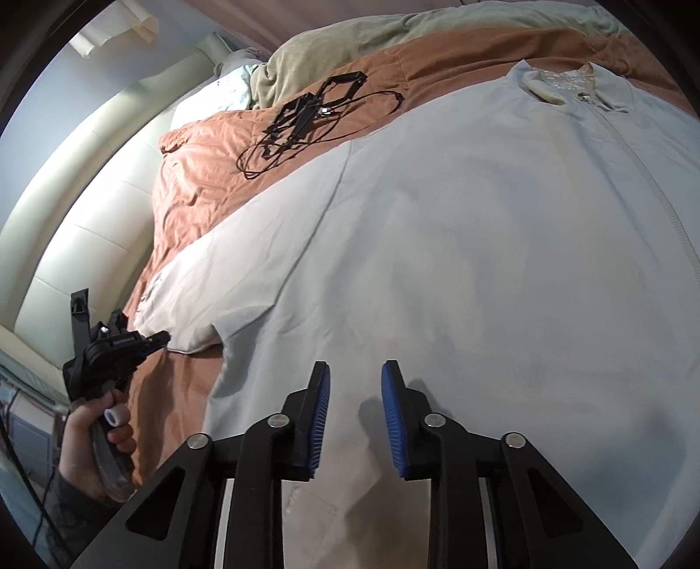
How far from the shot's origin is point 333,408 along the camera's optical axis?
5.44 inches

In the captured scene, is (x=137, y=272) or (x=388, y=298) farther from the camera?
(x=137, y=272)

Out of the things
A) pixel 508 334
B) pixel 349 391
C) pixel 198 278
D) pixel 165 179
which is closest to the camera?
pixel 508 334

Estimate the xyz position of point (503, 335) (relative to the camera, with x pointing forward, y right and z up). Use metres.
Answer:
(0.114, 0.071, -0.016)

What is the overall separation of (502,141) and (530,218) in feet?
0.331

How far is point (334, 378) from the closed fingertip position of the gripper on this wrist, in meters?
0.024

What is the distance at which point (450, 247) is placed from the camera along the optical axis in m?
0.155

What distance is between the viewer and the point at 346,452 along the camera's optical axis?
12.0cm

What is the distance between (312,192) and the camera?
0.279 metres

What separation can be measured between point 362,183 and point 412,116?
13.9 centimetres

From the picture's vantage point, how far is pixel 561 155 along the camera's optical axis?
0.139 m

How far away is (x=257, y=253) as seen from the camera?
0.267 m

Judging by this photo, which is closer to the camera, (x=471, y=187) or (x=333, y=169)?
(x=471, y=187)

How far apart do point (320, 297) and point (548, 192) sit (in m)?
0.176

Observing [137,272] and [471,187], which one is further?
[137,272]

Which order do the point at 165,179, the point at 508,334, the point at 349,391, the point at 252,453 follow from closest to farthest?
the point at 252,453, the point at 508,334, the point at 349,391, the point at 165,179

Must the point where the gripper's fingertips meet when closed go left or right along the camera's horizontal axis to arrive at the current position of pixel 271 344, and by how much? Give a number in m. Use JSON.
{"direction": "left", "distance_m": 0.060}

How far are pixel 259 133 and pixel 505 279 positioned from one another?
2.159 feet

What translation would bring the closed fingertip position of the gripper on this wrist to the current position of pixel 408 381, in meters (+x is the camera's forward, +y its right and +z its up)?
(-0.003, 0.025, -0.003)

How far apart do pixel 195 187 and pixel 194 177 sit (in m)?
0.045

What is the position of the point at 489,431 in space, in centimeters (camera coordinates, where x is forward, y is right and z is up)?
(9.4, 5.8, -5.5)

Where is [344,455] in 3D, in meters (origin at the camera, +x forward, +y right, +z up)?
(0.119, -0.005, -0.077)

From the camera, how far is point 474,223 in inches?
6.10

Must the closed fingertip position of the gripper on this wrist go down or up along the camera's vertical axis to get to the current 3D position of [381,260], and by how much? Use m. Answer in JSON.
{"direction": "up", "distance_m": 0.064}

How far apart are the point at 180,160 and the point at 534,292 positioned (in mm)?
884

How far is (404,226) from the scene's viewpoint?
18.4 cm

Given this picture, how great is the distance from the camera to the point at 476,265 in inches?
5.53
